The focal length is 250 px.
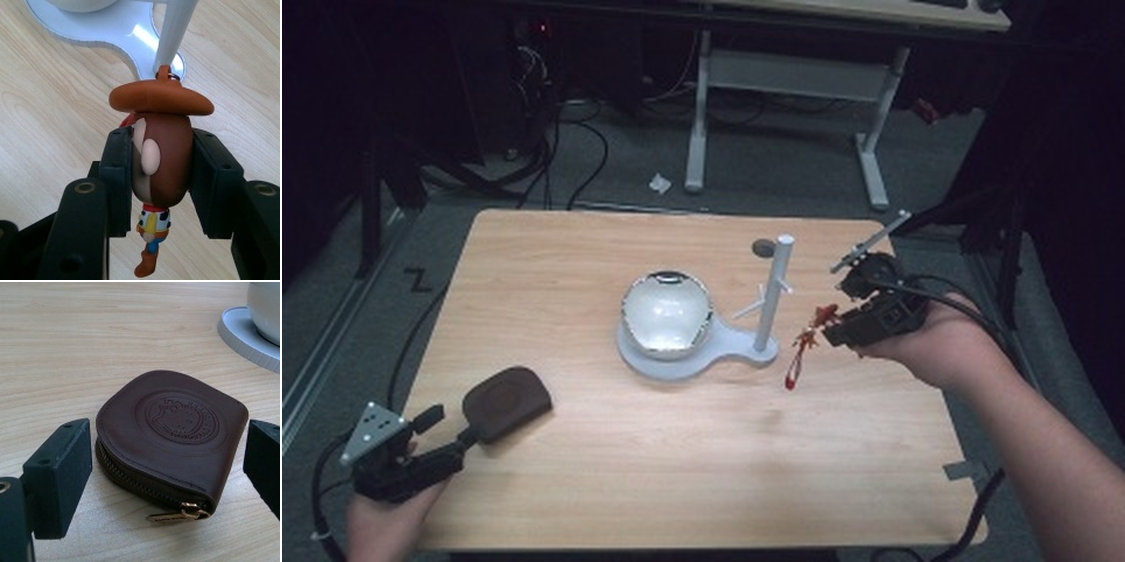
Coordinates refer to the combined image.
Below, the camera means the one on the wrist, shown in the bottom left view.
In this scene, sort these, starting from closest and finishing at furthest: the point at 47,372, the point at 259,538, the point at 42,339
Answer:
the point at 259,538 < the point at 47,372 < the point at 42,339

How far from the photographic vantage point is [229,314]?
349 mm

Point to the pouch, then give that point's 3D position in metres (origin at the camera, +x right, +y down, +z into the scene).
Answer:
(172, 427), at (0.020, 0.003, 0.157)

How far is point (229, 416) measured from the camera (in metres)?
0.18

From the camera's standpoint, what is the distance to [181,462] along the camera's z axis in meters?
0.14

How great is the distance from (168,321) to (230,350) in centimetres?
9.1

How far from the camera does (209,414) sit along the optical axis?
0.17 m

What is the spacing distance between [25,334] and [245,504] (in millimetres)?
254

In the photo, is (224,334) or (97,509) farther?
(224,334)

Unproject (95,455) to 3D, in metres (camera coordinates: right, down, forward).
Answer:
(-0.030, 0.022, 0.170)

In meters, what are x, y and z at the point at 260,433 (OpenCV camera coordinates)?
(0.043, 0.004, 0.089)

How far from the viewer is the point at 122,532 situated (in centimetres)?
13.8

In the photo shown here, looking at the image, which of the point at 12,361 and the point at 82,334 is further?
the point at 82,334

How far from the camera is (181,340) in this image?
303 mm

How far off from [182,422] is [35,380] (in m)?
0.13

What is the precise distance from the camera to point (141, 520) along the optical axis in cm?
14.4

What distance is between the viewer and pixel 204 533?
0.475ft

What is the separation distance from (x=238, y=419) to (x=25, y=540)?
0.16 m
